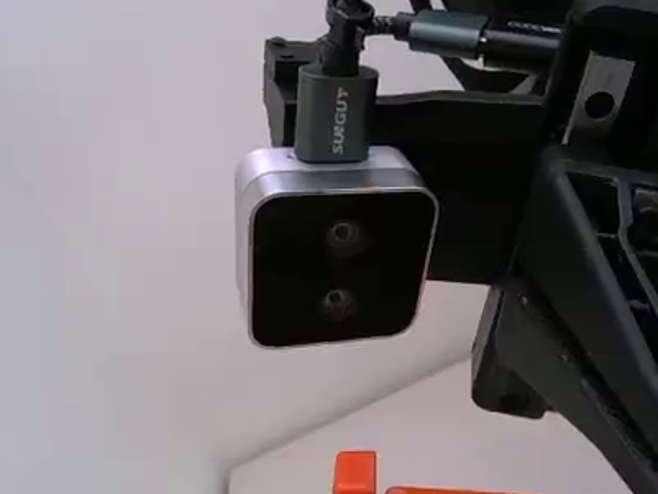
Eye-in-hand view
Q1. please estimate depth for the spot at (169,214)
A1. The depth is 89.4 centimeters.

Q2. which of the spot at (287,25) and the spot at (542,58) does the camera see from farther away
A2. The spot at (287,25) is further.

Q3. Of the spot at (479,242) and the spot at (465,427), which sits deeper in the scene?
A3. The farther one is the spot at (465,427).

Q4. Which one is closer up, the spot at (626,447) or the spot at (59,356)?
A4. The spot at (626,447), I think.

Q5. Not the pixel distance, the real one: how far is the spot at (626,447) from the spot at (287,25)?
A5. approx 80.2 centimeters

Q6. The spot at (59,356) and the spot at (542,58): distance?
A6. About 72.8 centimeters.

